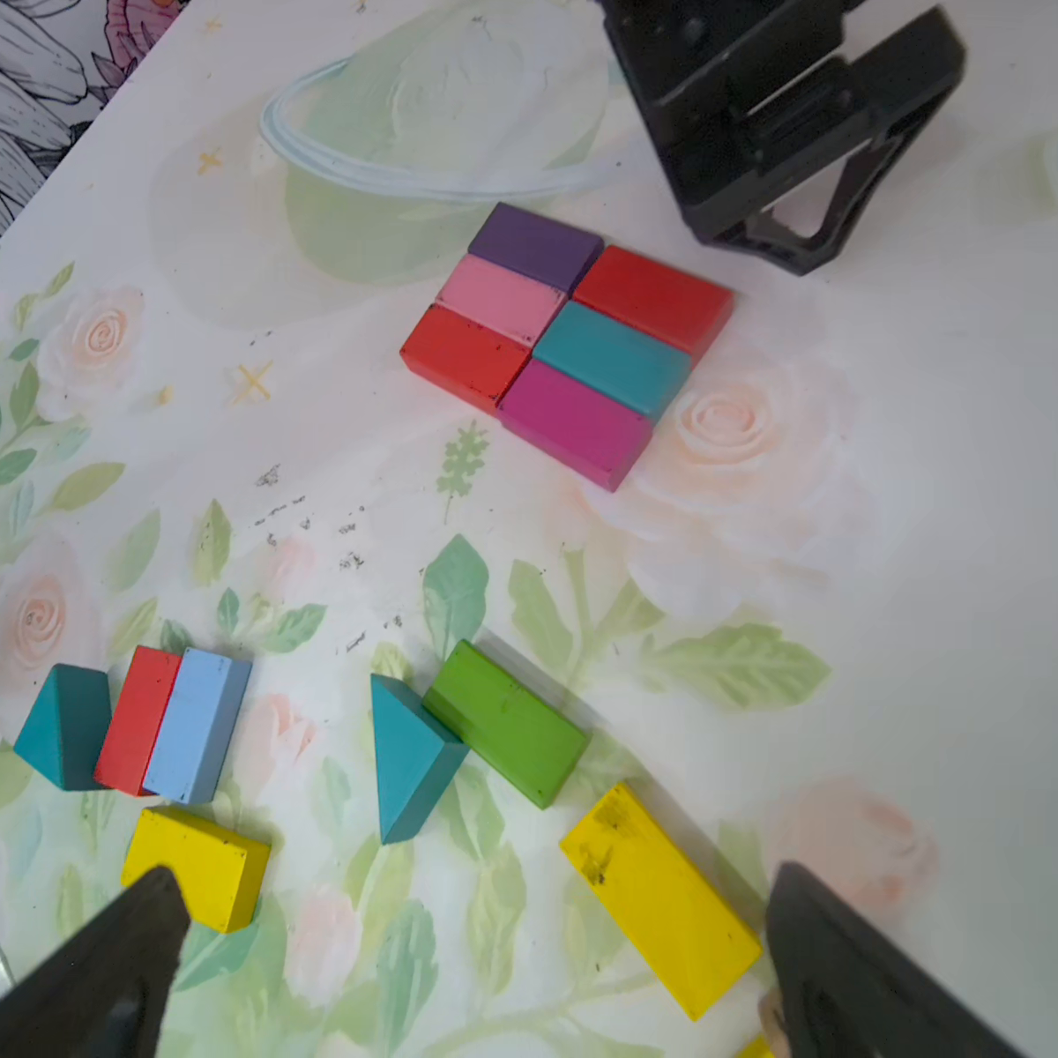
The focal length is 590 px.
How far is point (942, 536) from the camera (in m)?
0.206
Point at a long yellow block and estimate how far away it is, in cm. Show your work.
Location: (684, 927)
Edge pixels: (624, 931), (696, 868)
Size in pixels = √((696 − 624)² + (931 − 868)²) = 96 px
Real size ≈ 3.0 cm
Distance = focal length × real size ÷ size in pixels = 590 × 3.0 ÷ 96 = 18.4 cm
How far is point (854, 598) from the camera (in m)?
0.209
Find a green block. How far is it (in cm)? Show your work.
Location: (502, 721)
Edge pixels: (438, 674), (569, 775)
Size in pixels = √((569 − 438)² + (775 − 674)²) = 165 px
Real size ≈ 6.0 cm
Distance = focal length × real size ÷ size in pixels = 590 × 6.0 ÷ 165 = 21.5 cm
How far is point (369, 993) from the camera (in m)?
0.225
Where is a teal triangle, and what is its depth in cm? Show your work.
Location: (420, 751)
Edge pixels: (376, 759), (466, 753)
Size in pixels = √((466 − 376)² + (759 − 753)²) = 90 px
Real size ≈ 3.4 cm
Distance = focal length × real size ÷ size in pixels = 590 × 3.4 ÷ 90 = 22.3 cm
